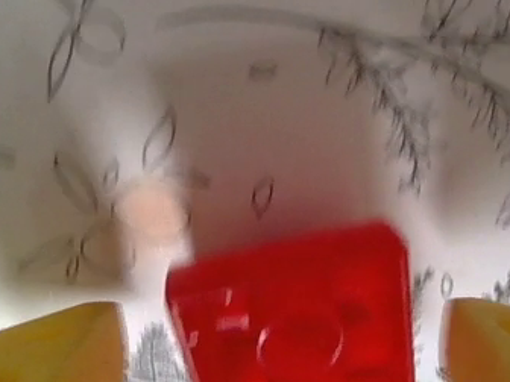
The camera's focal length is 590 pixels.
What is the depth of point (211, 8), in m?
0.08
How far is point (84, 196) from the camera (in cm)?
9.2
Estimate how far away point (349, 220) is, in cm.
10.2
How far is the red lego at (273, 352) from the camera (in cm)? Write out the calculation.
Real size ≈ 3.3 cm
Edge pixels: (184, 358), (412, 345)
Size in the image = √((412 - 184)² + (358 - 345)²) = 228 px
Distance = focal length × real size / size in the image = 590 × 3.3 / 228 = 8.5 cm
